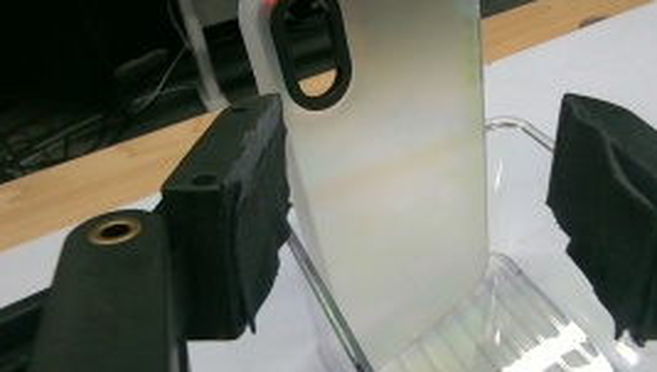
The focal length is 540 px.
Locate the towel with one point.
I'd need a view that shows the towel, and this one doesn't.
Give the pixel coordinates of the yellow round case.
There isn't a yellow round case in this view.
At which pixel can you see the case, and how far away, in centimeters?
x=392, y=168, 16.7 centimeters
